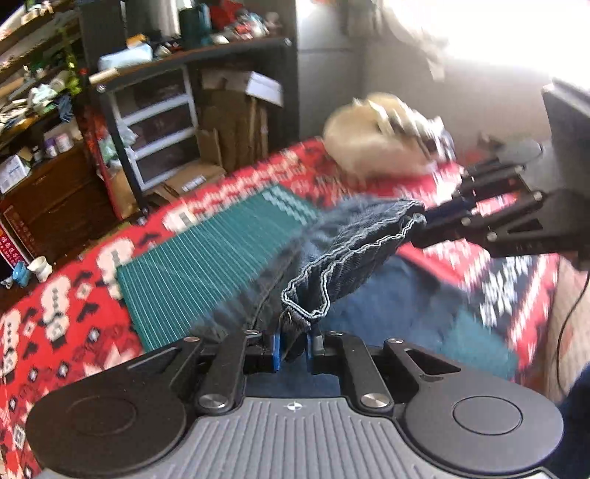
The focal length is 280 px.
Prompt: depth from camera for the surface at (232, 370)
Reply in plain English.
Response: About 2.9 inches.

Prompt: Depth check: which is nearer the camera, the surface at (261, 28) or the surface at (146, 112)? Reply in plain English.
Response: I'd say the surface at (261, 28).

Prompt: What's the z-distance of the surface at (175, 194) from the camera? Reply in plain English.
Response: The depth is 51.3 inches.

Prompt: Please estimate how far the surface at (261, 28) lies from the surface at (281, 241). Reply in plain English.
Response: That's roughly 51.5 inches.

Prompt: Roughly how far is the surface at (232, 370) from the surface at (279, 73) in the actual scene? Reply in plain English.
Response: Roughly 61.2 inches.

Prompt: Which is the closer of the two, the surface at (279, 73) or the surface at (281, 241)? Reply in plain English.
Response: The surface at (281, 241) is in front.

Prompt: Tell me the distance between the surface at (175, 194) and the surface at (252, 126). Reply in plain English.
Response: Estimated: 21.5 inches.

